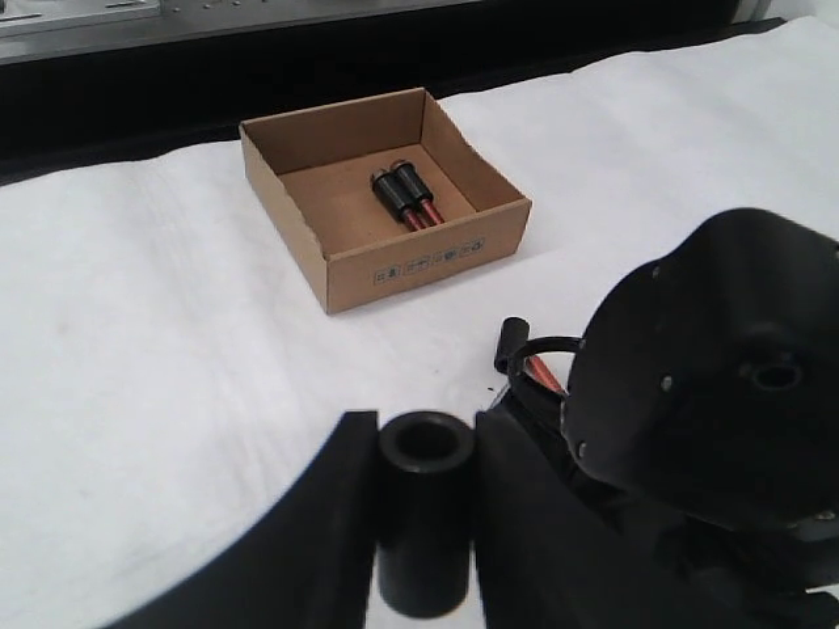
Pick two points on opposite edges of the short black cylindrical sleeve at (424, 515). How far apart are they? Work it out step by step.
True size ≈ 1.5 cm
Opposite edges: (379, 515), (471, 516)
Apparent size = √((471 − 379)² + (516 − 515)²) = 92 px
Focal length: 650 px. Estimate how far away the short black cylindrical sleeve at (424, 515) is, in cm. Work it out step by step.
Depth = focal length × true size / apparent size = 650 × 1.5 / 92 = 10.6 cm
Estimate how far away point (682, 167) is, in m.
0.567
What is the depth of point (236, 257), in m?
0.438
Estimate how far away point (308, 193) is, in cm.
47.5
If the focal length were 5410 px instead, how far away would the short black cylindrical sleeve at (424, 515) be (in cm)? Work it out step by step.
Depth = focal length × true size / apparent size = 5410 × 1.5 / 92 = 88.2 cm
